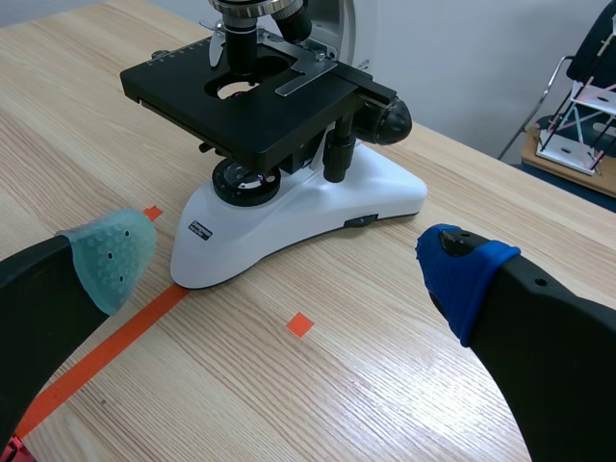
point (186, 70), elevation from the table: 18.4 centimetres
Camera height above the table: 33.1 centimetres
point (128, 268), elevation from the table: 23.6 centimetres
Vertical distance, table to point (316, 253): 0.0 centimetres
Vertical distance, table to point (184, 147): 0.0 centimetres
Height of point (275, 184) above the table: 8.1 centimetres
